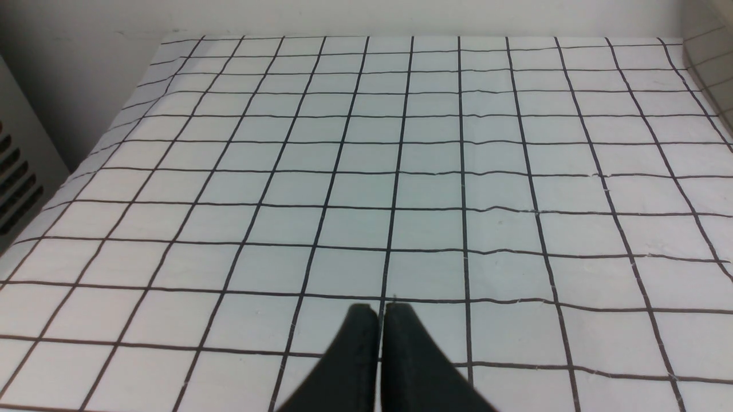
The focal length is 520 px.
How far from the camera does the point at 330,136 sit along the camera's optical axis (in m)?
0.397

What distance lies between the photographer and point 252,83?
18.27 inches

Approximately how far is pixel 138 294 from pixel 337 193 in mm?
134

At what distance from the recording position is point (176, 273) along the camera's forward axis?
29.9 cm

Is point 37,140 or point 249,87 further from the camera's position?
point 37,140

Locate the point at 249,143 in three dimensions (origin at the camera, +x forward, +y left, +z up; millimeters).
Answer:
(395, 91, 52)

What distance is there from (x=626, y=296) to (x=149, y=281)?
0.847 feet

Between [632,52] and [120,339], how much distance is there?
46.3cm

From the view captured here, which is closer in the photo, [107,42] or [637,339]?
[637,339]

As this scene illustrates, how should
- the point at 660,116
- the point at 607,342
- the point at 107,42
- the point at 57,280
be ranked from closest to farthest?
the point at 607,342
the point at 57,280
the point at 660,116
the point at 107,42

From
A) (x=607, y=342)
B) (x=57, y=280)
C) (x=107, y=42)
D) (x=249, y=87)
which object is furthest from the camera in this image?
(x=107, y=42)

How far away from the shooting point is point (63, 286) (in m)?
0.295

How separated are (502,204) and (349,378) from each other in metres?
0.260

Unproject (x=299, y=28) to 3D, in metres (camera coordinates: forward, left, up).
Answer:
(0.520, 0.069, 0.184)

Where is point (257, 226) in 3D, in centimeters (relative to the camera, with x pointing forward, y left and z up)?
(32.5, 6.9, -0.9)

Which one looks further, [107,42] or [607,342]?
[107,42]

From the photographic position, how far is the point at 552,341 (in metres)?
0.249

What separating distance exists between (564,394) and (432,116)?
9.49 inches

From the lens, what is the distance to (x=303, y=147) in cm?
38.7

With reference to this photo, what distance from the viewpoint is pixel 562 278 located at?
278 millimetres

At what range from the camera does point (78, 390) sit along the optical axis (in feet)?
0.806

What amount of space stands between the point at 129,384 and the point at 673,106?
1.345 feet

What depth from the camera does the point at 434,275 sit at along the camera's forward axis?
11.25 inches
